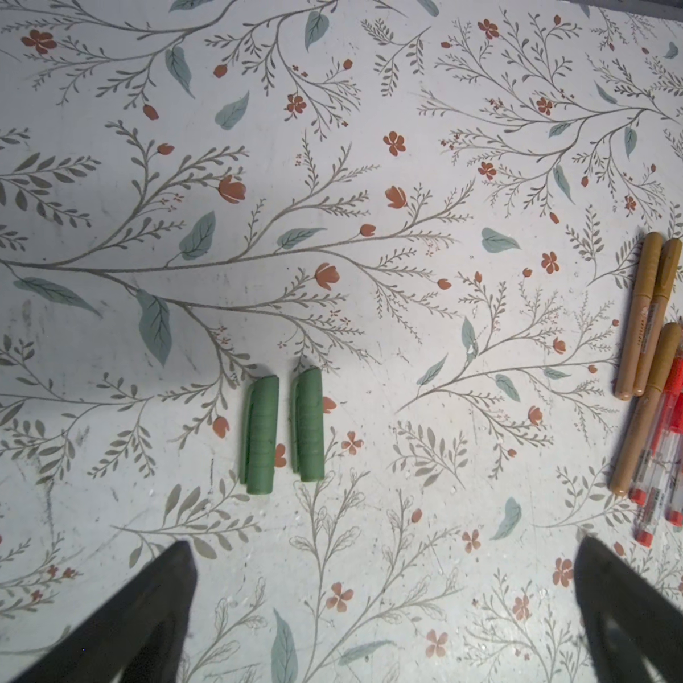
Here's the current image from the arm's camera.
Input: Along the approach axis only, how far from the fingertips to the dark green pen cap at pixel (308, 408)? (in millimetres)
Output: 109
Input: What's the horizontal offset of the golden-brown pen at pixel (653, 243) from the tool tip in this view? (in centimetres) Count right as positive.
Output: 21.9
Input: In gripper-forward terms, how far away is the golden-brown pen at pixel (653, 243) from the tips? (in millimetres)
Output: 246
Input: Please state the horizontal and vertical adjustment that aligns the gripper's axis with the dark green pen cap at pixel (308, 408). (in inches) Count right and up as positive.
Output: (-1.6, -1.5)
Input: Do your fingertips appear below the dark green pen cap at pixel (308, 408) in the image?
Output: yes
